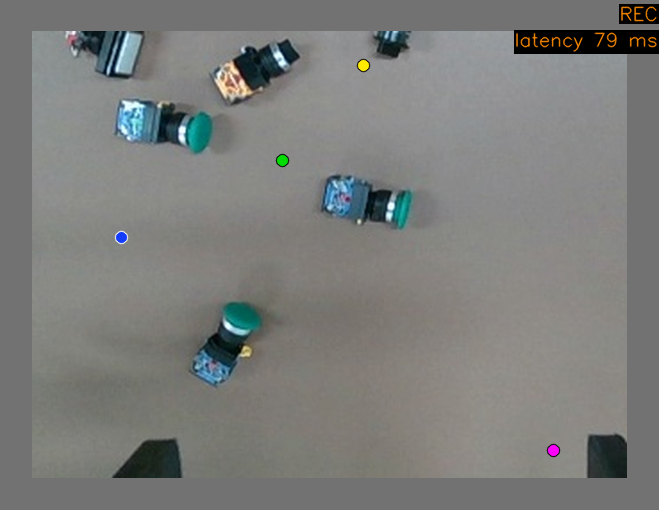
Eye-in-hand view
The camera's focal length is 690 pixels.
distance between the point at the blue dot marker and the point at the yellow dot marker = 288 mm
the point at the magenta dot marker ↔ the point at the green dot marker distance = 394 mm
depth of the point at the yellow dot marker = 632 mm
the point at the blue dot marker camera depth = 707 mm
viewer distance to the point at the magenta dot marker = 691 mm
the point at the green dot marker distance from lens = 664 mm
